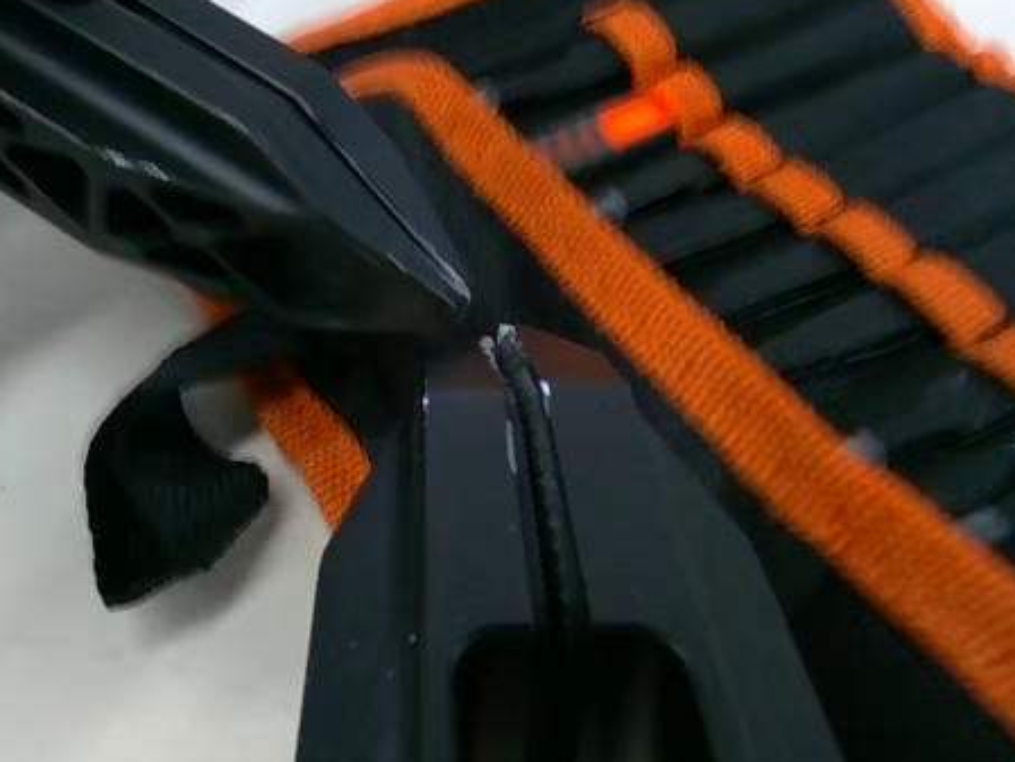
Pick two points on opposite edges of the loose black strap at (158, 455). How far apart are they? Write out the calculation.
Actual span ≈ 2.5 cm
Edges: (91, 441), (268, 479)
Apparent span = √((268 − 91)² + (479 − 441)²) = 181 px
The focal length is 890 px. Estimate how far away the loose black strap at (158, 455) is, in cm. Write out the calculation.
Distance = focal length × actual span / apparent span = 890 × 2.5 / 181 = 12.3 cm
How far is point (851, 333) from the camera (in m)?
0.133
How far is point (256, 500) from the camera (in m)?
0.121
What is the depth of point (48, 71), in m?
0.101
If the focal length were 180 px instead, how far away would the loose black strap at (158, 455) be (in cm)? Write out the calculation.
Distance = focal length × actual span / apparent span = 180 × 2.5 / 181 = 2.5 cm
